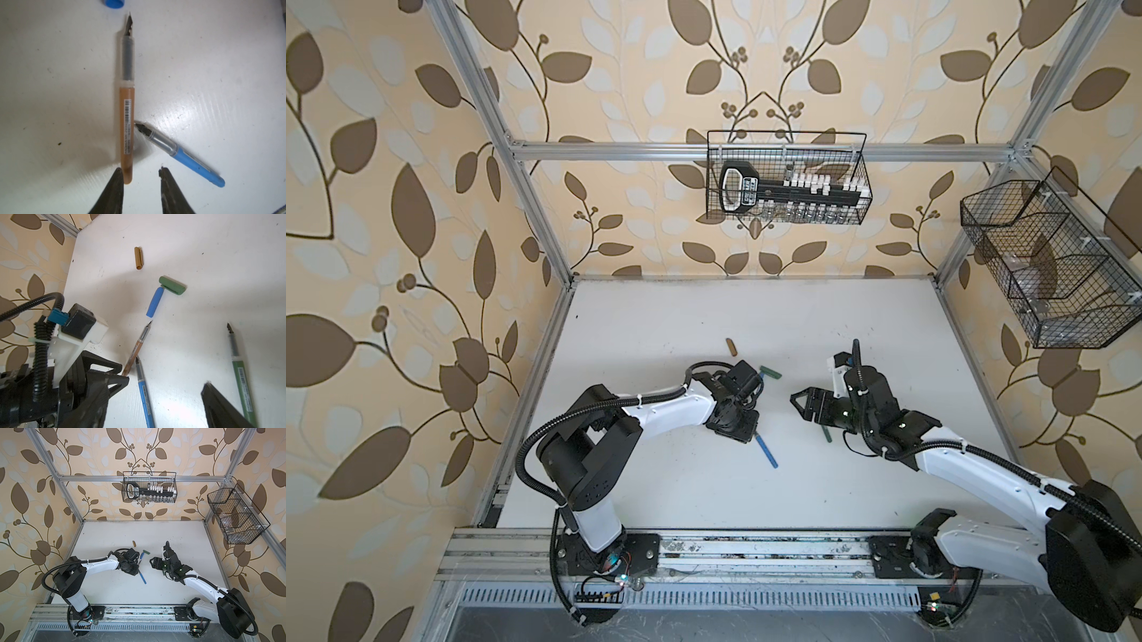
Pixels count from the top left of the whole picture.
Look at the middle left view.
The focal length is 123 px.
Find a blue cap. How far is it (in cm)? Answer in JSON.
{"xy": [154, 303], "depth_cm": 23.8}
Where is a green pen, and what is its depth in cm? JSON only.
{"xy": [239, 365], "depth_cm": 14.5}
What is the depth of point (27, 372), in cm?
15.2
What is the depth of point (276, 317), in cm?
14.2
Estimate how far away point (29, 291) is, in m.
0.536
